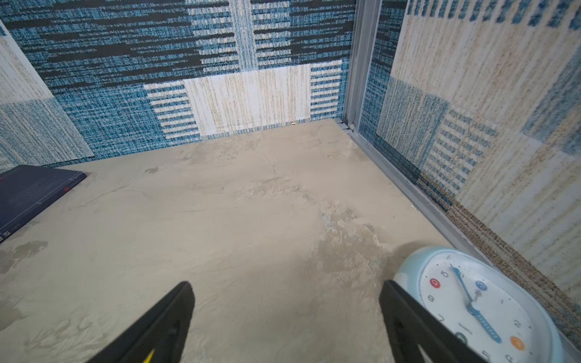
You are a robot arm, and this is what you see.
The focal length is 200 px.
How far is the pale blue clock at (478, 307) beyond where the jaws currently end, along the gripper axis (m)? 0.041 m more.
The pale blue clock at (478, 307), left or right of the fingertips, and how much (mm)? 151 mm right to line up with the pale blue clock at (478, 307).
